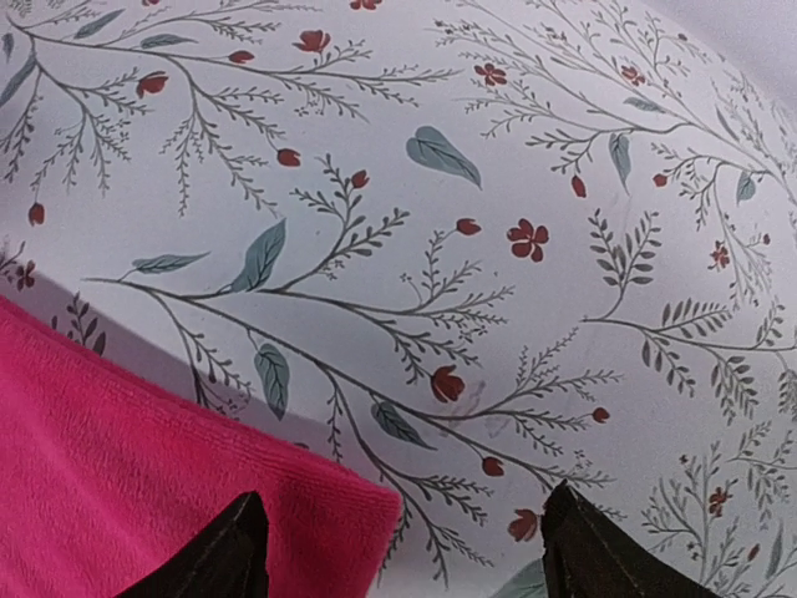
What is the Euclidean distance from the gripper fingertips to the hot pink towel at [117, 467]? 90 mm.
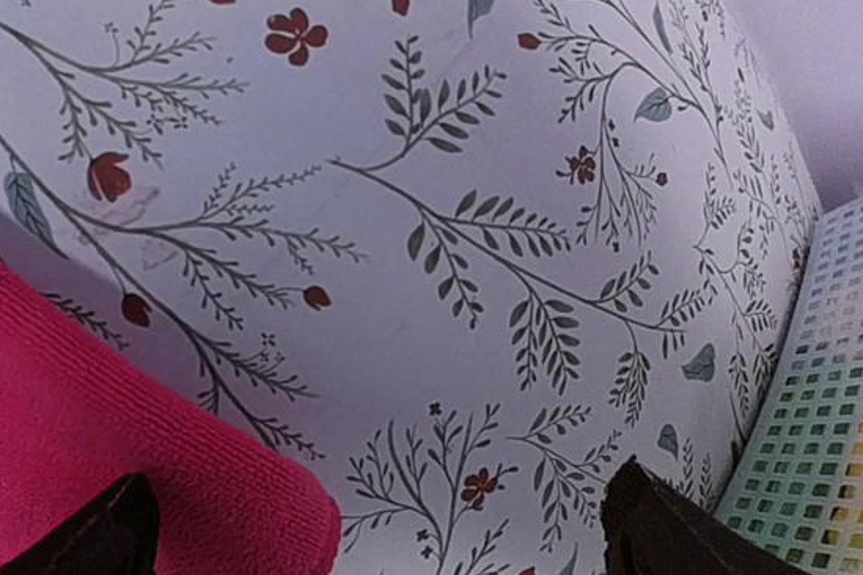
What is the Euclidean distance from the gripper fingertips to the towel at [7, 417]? 79 mm.
